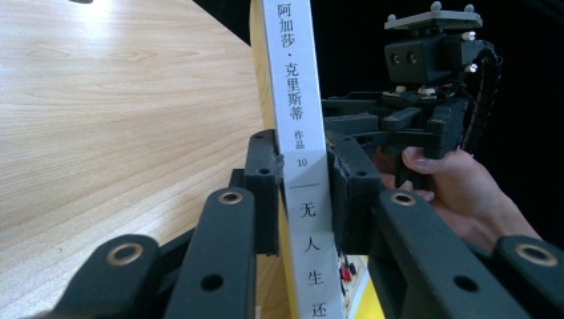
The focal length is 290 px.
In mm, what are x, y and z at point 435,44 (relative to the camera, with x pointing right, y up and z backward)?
(104, 78, -193)

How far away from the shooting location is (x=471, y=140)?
203mm

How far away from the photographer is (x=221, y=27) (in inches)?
20.99

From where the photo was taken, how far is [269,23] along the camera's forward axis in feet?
0.310

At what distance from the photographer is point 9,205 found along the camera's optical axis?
0.158m

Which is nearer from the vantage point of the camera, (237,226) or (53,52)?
(237,226)

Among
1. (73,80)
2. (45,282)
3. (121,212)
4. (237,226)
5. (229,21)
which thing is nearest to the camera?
(237,226)

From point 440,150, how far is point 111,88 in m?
0.277

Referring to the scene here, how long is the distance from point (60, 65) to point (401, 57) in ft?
0.949

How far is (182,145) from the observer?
26.0cm

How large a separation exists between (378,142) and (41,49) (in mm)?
300

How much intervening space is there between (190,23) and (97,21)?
165 mm

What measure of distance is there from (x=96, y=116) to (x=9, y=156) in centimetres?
6.8

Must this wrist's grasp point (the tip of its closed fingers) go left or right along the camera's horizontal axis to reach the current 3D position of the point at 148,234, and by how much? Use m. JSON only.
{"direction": "left", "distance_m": 0.091}

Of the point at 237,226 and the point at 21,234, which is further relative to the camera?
the point at 21,234

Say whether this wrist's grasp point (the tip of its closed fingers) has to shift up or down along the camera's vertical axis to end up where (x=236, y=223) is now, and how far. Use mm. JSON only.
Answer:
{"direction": "down", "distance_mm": 19}

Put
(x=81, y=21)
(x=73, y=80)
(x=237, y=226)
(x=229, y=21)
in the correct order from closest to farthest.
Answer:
(x=237, y=226) < (x=73, y=80) < (x=81, y=21) < (x=229, y=21)

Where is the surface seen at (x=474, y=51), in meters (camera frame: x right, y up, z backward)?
(0.129, 0.073, -0.192)

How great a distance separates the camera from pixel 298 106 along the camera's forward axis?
0.317 feet

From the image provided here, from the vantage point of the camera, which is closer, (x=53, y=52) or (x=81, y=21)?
(x=53, y=52)

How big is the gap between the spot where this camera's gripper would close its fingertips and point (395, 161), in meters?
0.129

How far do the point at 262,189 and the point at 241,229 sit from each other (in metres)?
0.022

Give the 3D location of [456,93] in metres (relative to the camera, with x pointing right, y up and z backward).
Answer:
(0.123, 0.046, -0.201)

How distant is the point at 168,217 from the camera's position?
0.661ft

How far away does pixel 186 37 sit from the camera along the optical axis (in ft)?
1.406

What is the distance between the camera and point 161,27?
41.1cm

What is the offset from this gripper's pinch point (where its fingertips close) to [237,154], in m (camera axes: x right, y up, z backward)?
(-0.049, 0.000, -0.183)
